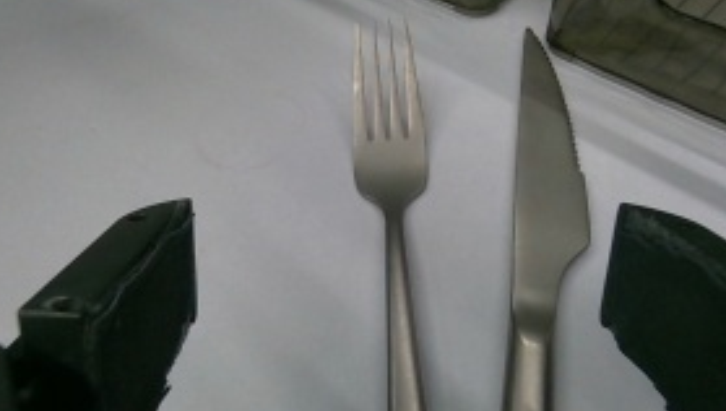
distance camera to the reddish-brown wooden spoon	No reddish-brown wooden spoon visible.
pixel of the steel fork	(391, 178)
